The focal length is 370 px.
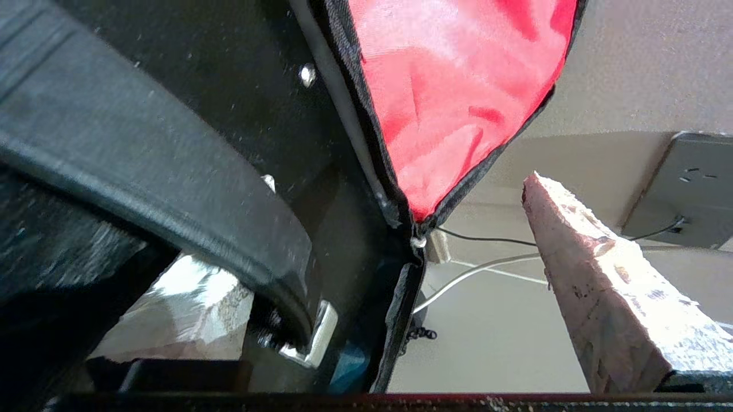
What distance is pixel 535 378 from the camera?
1.938ft

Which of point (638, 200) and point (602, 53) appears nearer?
point (602, 53)

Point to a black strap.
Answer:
(144, 172)

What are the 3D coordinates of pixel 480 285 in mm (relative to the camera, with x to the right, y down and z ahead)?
(207, 139, 691)

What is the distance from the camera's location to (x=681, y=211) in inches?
14.79

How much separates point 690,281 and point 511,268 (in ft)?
0.822

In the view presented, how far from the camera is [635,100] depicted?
0.993ft

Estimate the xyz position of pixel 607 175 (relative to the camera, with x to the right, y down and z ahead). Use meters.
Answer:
(0.251, -0.037, 0.388)

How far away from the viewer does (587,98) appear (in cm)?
31.8

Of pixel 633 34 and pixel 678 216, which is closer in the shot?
pixel 633 34

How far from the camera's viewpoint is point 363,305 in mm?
218

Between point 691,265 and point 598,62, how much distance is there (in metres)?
0.333

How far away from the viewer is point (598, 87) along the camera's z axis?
30.6 centimetres

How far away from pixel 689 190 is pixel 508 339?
37.5cm

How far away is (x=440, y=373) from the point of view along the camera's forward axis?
63.8cm

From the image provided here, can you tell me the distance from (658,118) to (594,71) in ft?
0.233

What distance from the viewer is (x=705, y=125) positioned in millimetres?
295

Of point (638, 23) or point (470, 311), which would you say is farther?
point (470, 311)
